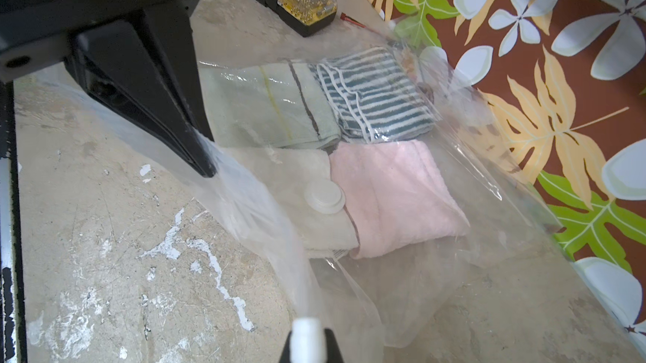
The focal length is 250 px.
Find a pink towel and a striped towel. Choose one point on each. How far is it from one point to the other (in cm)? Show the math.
Pink towel: pixel (402, 208), depth ≈ 35.3 cm
Striped towel: pixel (380, 106), depth ≈ 42.5 cm
Gap across the image ≈ 16.0 cm
Depth gap = 42.5 - 35.3 = 7.2 cm
Distance = sqrt(gap across the image^2 + depth gap^2) = sqrt(16.0^2 + 7.2^2) = 17.5 cm
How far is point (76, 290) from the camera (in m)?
0.257
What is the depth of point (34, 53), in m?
0.093
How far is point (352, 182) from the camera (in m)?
0.352
